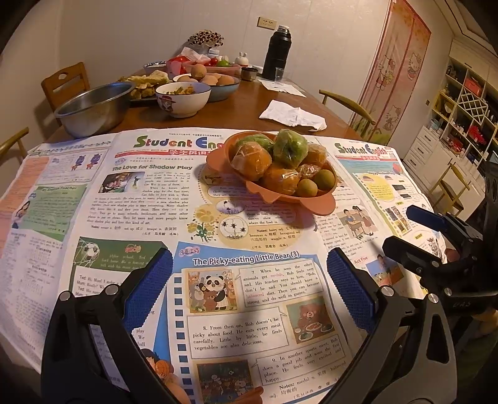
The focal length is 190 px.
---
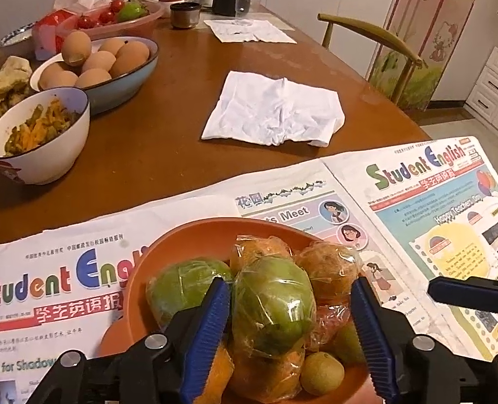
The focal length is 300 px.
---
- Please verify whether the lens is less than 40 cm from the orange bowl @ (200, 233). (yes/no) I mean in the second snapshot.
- Yes
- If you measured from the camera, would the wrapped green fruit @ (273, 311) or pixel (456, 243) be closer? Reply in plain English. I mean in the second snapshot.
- I'd say the wrapped green fruit @ (273, 311).
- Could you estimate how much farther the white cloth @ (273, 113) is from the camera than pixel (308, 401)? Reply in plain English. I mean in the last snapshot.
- Just about 20.4 cm.
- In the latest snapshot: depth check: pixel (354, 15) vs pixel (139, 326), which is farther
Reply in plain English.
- That's pixel (354, 15).
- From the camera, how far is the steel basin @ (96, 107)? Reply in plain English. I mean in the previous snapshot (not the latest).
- 21.7 cm or so.
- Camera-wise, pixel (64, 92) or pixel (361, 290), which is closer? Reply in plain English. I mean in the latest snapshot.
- Pixel (361, 290), it seems.
